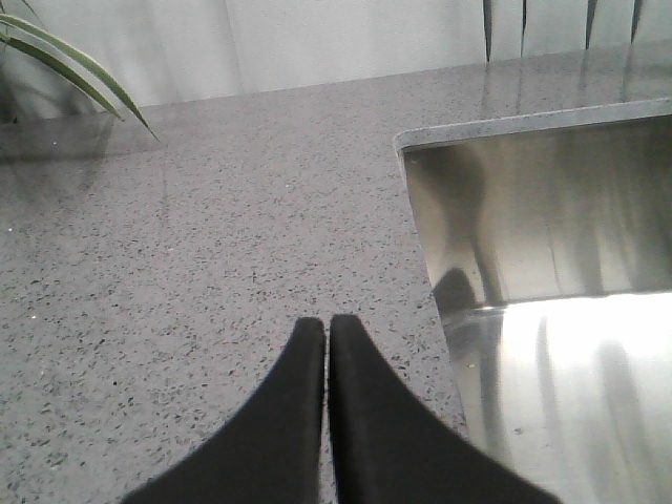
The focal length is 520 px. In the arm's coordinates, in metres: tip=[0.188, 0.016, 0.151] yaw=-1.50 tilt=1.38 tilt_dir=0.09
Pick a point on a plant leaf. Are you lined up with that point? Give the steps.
Plant leaf: pixel (80, 57)
Spot straight below the gripper: below the picture
Offset right in the picture ≈ -0.192 m
Offset up in the picture ≈ 0.344 m
Picture right, in the arm's axes = (cos(yaw), sin(yaw)) = (cos(-1.50), sin(-1.50)) = (0.071, -0.997)
Picture up, in the arm's axes = (-sin(yaw), cos(yaw)) = (0.997, 0.071)
Move = offset right · picture right + offset up · picture up = -0.192 · (0.071, -0.997) + 0.344 · (0.997, 0.071) = (0.329, 0.216) m
Goal = tip + move = (0.188, 0.016) + (0.329, 0.216) = (0.517, 0.232) m
Distance to move = √(0.329² + 0.216²) = 0.394 m
Lined up (within 0.02 m)? 0.394 ≥ 0.02, so no
